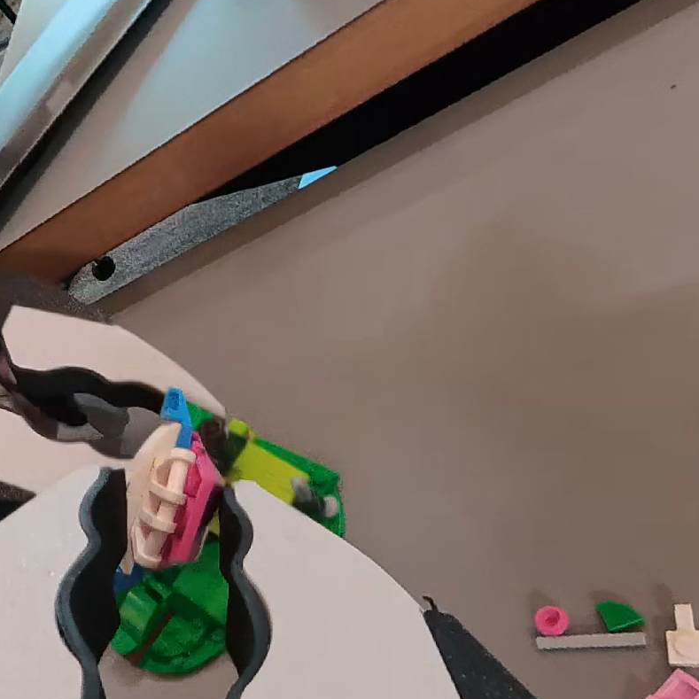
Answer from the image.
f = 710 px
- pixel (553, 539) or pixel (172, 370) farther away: pixel (172, 370)
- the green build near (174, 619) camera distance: 23.2 cm
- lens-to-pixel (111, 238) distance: 37.3 cm
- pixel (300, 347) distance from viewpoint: 30.2 cm
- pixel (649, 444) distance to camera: 21.9 cm
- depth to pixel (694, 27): 31.1 cm
